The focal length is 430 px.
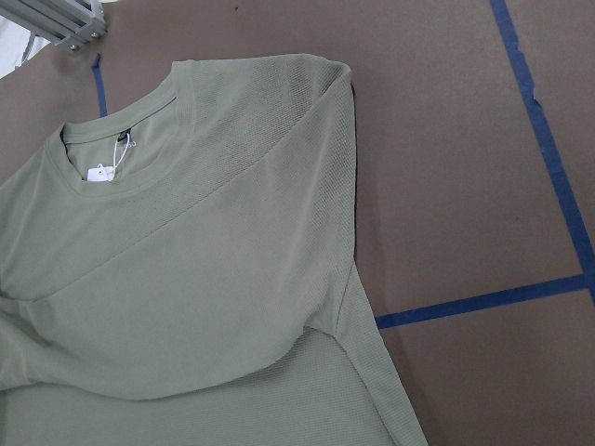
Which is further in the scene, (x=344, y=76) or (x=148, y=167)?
(x=148, y=167)

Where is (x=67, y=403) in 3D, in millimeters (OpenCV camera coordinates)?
(-247, 195, 458)

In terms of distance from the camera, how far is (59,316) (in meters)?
0.47

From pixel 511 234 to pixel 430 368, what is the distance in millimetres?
114

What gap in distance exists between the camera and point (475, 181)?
1.055 feet

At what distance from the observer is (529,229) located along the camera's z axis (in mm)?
304

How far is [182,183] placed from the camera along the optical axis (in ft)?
1.40

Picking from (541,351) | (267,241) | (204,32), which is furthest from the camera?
(204,32)

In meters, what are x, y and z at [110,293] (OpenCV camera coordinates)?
(-0.197, 0.075, 0.449)

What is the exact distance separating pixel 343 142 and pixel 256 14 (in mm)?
165

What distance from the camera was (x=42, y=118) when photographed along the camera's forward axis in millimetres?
521

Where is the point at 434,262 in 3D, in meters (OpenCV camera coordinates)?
(0.103, 0.031, 0.327)

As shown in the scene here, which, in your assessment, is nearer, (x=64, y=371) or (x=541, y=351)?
(x=541, y=351)

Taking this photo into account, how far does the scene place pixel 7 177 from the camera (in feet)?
1.76

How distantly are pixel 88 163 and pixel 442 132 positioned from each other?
1.237 feet

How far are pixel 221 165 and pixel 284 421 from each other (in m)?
0.23

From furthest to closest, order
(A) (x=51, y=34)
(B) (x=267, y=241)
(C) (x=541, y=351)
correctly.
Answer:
1. (A) (x=51, y=34)
2. (B) (x=267, y=241)
3. (C) (x=541, y=351)

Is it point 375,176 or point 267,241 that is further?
point 267,241

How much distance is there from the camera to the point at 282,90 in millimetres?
393

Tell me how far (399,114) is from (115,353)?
357 millimetres

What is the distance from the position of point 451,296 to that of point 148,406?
0.30 meters

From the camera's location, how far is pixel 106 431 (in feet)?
1.42

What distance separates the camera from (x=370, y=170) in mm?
354
